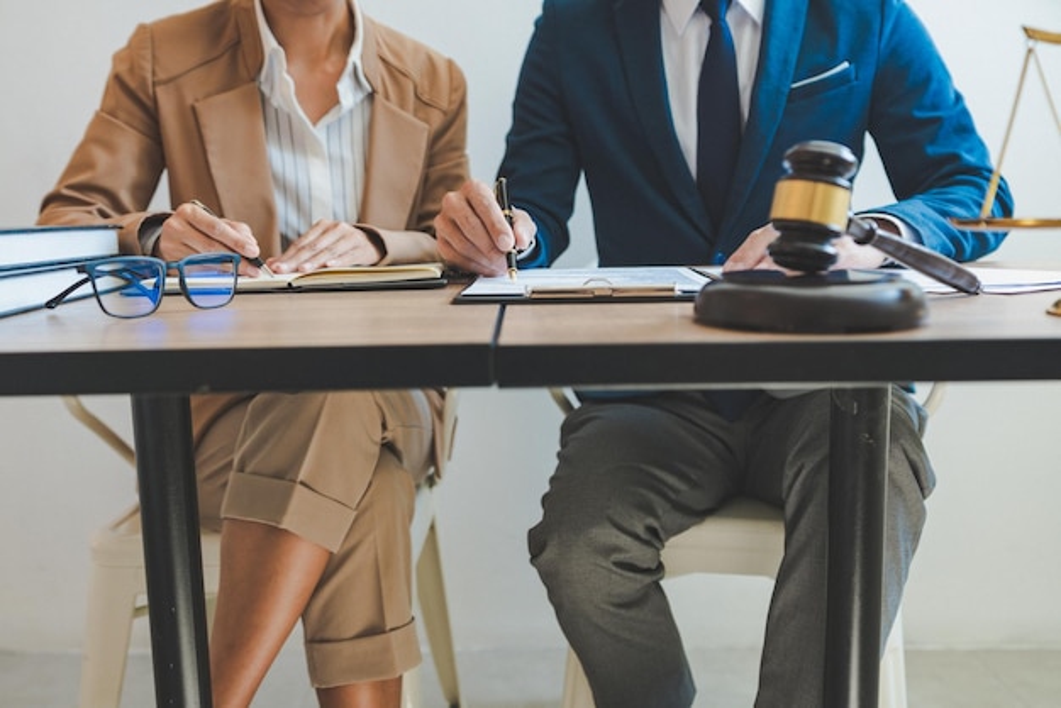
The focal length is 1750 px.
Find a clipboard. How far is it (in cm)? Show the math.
Pixel: (590, 287)
Edges: (455, 297), (712, 276)
Apparent size = sqrt((712 - 455)^2 + (297 - 276)^2) = 258 px
Actual size ≈ 26.3 cm
Distance = focal length * actual size / apparent size = 1750 * 26.3 / 258 = 178.4 cm
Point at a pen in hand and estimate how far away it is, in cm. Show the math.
Pixel: (507, 212)
Edges: (500, 178), (514, 278)
Apparent size = sqrt((514 - 500)^2 + (278 - 178)^2) = 101 px
Actual size ≈ 11.4 cm
Distance = focal length * actual size / apparent size = 1750 * 11.4 / 101 = 197.5 cm
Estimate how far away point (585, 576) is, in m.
2.032
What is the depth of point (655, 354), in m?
1.422
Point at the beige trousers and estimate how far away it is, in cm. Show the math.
Pixel: (334, 510)
Edges: (290, 395), (388, 676)
Apparent size = sqrt((388 - 290)^2 + (676 - 395)^2) = 298 px
Actual size ≈ 34.4 cm
Distance = focal length * actual size / apparent size = 1750 * 34.4 / 298 = 202.0 cm
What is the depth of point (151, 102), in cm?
237.2
